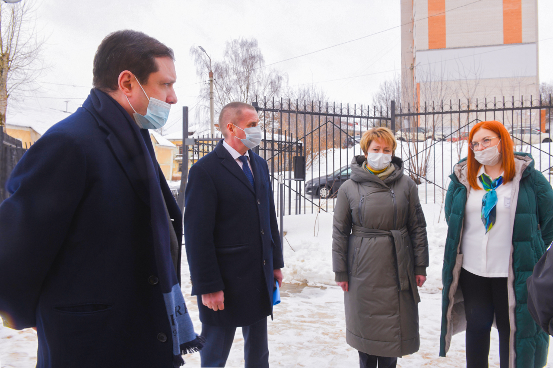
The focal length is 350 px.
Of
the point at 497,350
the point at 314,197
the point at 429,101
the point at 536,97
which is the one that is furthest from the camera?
the point at 536,97

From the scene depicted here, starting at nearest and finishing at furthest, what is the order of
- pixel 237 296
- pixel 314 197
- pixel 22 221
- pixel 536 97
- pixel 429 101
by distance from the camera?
1. pixel 22 221
2. pixel 237 296
3. pixel 429 101
4. pixel 314 197
5. pixel 536 97

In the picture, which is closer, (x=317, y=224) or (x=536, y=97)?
(x=317, y=224)

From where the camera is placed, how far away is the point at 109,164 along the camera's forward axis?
3.87ft

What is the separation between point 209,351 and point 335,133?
69.3ft

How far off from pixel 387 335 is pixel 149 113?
207cm

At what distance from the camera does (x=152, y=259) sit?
4.13ft

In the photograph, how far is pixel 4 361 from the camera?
9.36ft

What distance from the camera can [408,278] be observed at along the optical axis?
2484 mm

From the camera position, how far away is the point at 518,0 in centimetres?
2873

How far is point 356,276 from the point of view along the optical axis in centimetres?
258

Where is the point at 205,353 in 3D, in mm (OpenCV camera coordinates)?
(-435, 1036, 2170)

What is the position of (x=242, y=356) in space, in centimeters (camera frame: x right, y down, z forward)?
(-29, 147, 303)

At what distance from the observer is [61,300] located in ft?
3.57

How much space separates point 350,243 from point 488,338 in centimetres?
109

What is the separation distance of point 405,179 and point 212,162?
1.47 m

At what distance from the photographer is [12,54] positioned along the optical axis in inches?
596

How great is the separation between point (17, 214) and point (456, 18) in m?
35.7

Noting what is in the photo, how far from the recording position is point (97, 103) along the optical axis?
126 cm

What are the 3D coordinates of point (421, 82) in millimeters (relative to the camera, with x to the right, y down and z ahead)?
(4261, -2976, 10398)

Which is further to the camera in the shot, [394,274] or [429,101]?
[429,101]

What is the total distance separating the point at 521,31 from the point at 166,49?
118 ft

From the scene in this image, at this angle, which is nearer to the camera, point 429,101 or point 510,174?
point 510,174
